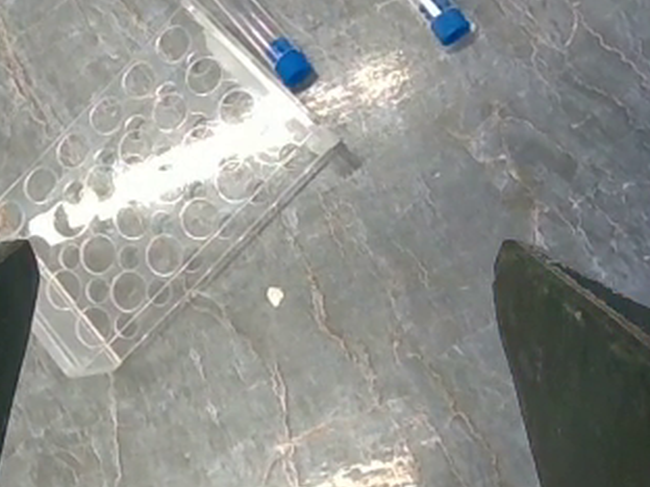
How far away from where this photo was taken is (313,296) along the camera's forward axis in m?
0.32

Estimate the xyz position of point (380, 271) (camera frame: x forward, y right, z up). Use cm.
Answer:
(31.3, 2.0, -1.0)

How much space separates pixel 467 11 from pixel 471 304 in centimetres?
11.2

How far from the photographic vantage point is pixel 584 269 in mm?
297

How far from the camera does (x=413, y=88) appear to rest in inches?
12.41

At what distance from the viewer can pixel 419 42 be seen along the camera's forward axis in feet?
1.04

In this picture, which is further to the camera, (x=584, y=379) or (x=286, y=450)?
(x=286, y=450)

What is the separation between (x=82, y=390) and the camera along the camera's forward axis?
0.34m

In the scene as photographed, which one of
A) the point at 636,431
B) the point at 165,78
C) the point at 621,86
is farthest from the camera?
the point at 165,78

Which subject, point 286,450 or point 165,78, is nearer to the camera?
point 286,450

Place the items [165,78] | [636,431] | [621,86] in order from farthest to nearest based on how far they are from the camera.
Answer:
[165,78]
[621,86]
[636,431]

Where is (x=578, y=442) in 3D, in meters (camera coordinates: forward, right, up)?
(0.117, 0.034, -0.027)

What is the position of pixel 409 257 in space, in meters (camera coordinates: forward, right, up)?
(0.311, 0.031, -0.004)

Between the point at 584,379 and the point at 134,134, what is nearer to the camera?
the point at 584,379

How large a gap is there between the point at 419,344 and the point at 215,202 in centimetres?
9.7

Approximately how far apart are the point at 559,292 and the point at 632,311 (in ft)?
0.04

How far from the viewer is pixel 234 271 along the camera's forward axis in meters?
0.33

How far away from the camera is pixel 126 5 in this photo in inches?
13.60

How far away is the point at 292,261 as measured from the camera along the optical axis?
32.1cm

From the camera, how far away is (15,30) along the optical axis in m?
0.36

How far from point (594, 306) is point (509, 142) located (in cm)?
20.1

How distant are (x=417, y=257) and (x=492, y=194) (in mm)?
36

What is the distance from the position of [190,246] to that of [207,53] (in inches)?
3.20
